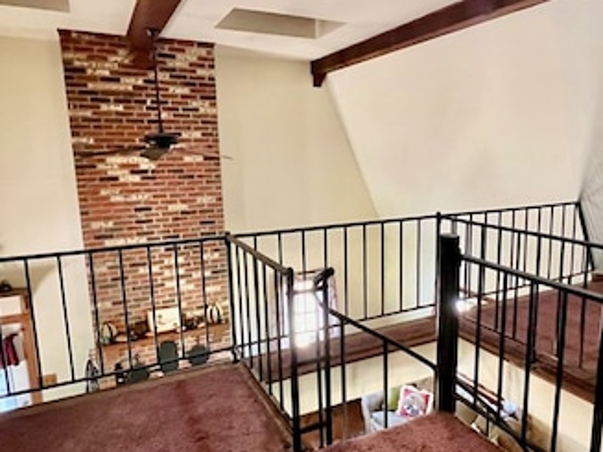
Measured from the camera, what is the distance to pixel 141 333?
18.1 feet

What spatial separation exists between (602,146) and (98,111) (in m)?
4.77

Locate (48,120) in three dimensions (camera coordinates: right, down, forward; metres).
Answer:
(-2.60, -1.09, 5.52)

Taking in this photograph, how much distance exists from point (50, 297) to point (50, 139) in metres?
1.74

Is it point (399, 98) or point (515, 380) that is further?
point (399, 98)

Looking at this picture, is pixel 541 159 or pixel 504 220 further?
pixel 504 220

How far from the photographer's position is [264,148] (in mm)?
6294

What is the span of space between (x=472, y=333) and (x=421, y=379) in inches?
73.6

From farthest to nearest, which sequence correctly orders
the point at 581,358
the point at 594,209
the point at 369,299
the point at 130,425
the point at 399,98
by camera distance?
1. the point at 369,299
2. the point at 399,98
3. the point at 594,209
4. the point at 581,358
5. the point at 130,425

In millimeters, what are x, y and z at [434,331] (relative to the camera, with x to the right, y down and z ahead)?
(1200, 935, 4225)

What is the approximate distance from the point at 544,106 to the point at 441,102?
1153 mm

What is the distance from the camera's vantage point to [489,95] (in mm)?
4276

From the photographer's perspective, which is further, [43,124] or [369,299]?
[369,299]

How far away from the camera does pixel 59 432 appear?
2.62m

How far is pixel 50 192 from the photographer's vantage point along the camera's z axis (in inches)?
221

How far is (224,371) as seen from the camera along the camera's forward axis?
10.4 ft

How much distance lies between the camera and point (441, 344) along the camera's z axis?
7.98ft

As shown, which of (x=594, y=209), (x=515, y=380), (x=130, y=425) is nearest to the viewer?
(x=130, y=425)

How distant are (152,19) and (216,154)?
1.96m

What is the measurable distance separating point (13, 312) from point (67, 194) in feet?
4.46

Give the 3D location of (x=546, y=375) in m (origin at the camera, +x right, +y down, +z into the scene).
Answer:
(1.76, 1.07, 3.30)

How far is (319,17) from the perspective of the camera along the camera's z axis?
410 cm

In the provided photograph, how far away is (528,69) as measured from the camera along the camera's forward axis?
3745mm
